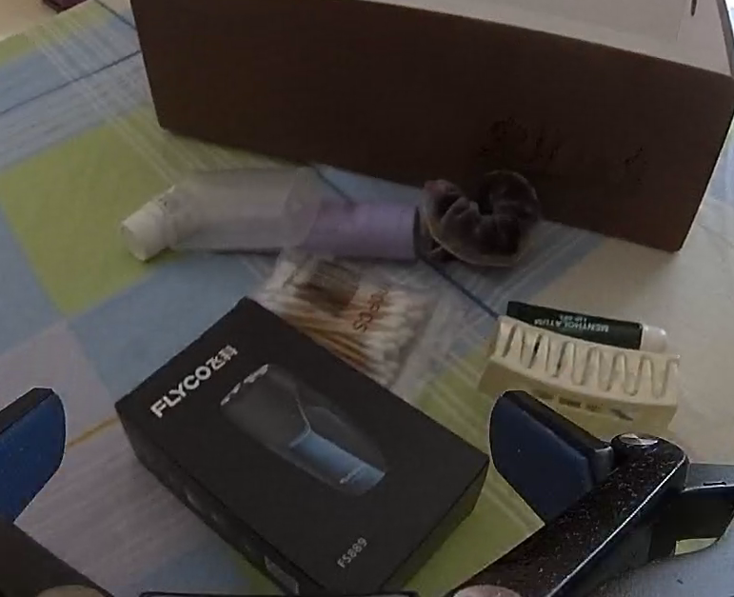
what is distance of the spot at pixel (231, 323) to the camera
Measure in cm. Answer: Estimated at 29.8 cm.
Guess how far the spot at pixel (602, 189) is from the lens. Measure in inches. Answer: Estimated at 14.5 in.
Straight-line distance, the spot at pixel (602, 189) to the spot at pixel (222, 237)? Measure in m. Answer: My estimate is 0.205 m.
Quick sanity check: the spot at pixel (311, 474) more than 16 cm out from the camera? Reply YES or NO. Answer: YES
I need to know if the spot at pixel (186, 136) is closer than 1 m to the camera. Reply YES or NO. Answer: YES
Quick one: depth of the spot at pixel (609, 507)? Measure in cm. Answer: 8.0 cm.
